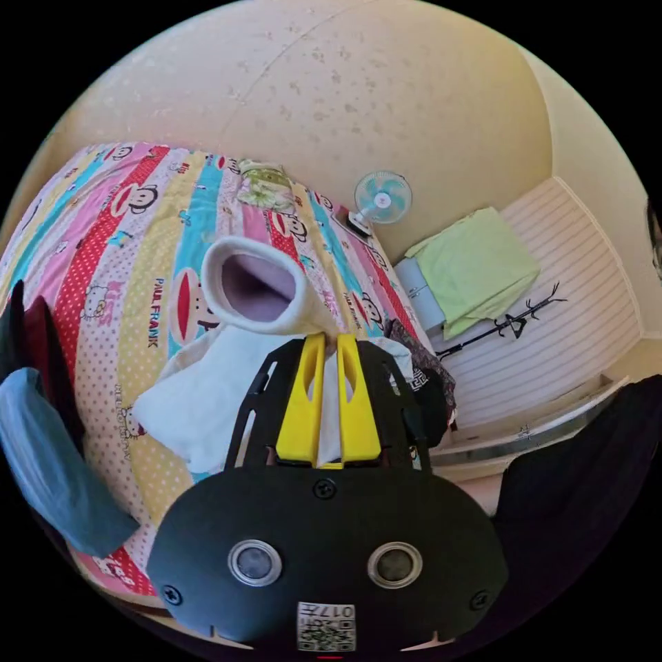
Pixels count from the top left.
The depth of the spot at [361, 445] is 6cm.
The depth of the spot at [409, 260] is 189cm.
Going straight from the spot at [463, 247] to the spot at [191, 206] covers 206cm.
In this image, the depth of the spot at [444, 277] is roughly 164cm.
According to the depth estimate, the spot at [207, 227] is 46cm from the camera.
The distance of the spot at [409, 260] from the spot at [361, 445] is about 217cm.
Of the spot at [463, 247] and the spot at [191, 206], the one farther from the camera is the spot at [463, 247].
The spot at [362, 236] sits 115cm from the camera.
